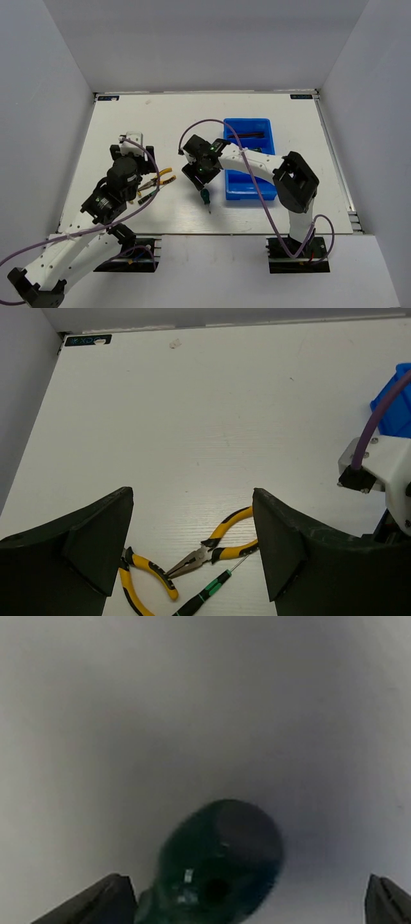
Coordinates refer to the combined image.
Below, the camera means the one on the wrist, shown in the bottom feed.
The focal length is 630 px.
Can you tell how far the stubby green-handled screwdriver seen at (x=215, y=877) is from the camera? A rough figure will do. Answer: About 17 cm from the camera.
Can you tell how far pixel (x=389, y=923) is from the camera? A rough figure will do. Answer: About 12 cm from the camera.
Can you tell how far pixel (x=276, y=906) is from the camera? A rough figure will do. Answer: About 21 cm from the camera.
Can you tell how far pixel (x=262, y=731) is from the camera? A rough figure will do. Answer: About 18 cm from the camera.
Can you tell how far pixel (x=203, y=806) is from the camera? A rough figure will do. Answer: About 20 cm from the camera.
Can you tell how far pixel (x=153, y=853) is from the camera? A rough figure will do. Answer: About 21 cm from the camera.
